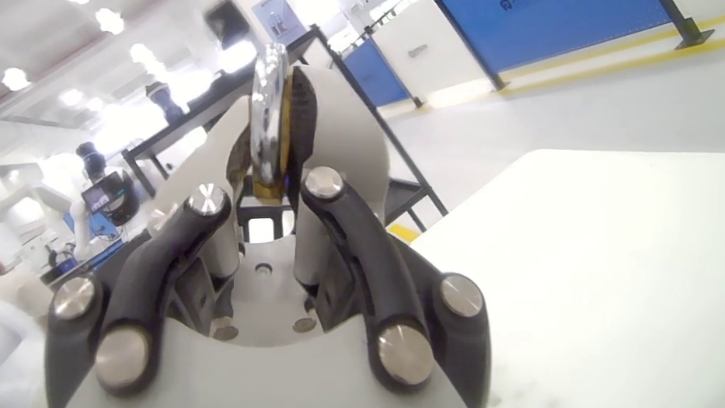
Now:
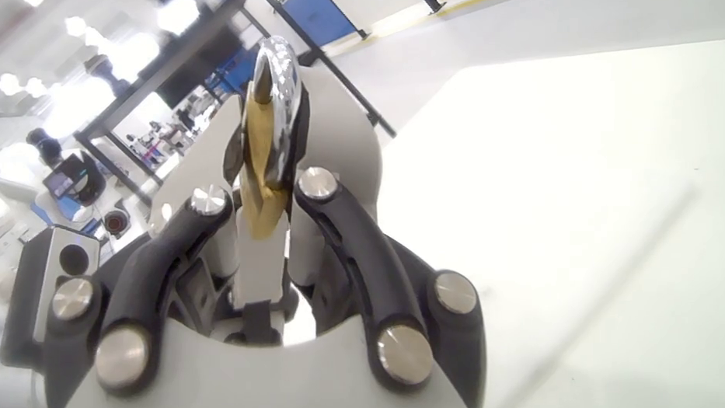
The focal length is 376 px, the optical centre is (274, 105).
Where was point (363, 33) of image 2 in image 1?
[417, 101]
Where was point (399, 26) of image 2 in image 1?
[457, 99]
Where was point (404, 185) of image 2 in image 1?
[461, 273]
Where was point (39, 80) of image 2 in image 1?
[99, 98]
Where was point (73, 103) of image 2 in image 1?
[123, 125]
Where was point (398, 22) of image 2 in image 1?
[456, 95]
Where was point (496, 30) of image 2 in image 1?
[564, 118]
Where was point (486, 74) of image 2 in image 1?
[565, 163]
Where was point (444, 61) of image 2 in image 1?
[502, 142]
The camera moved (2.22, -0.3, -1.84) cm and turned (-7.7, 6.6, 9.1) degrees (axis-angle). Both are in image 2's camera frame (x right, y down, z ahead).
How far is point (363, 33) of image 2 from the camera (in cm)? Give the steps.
Same point in image 1: (417, 101)
Lens distortion: small
With the camera's turn undone = (417, 101) rotated by (7.7, -6.6, -9.1) degrees = (365, 32)
Disparity in x = 365 - 363 = 2 px, too small to triangulate
Estimated depth ≈ 426.5 cm
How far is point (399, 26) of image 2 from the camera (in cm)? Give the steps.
Same point in image 1: (457, 99)
Lens distortion: small
With the camera's turn undone = (457, 99) rotated by (7.7, -6.6, -9.1) degrees = (402, 25)
Disparity in x = 402 - 399 = 3 px, too small to triangulate
Estimated depth ≈ 365.9 cm
